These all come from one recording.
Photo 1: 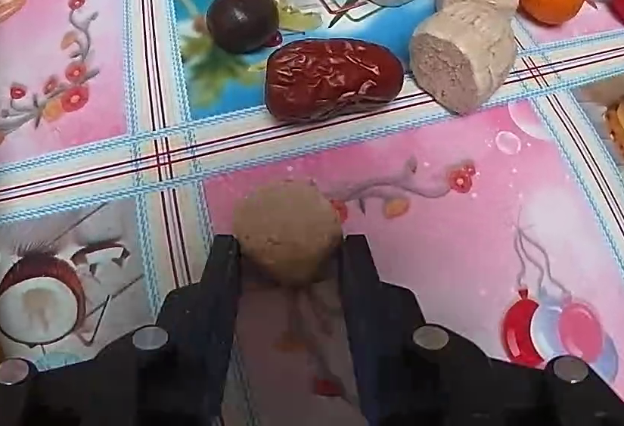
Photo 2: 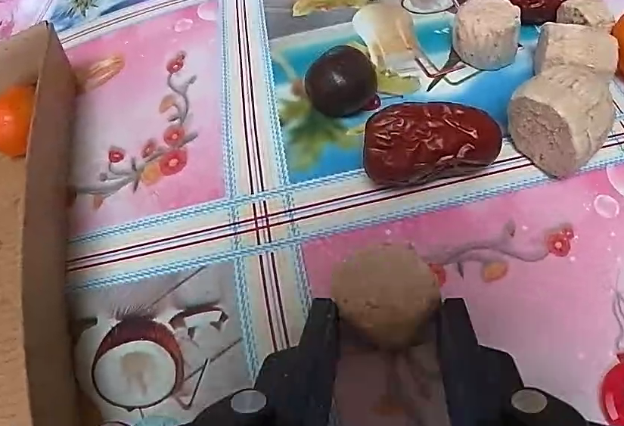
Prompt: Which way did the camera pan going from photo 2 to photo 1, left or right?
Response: Right

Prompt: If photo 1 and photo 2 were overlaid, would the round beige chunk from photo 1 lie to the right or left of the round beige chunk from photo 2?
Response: Left

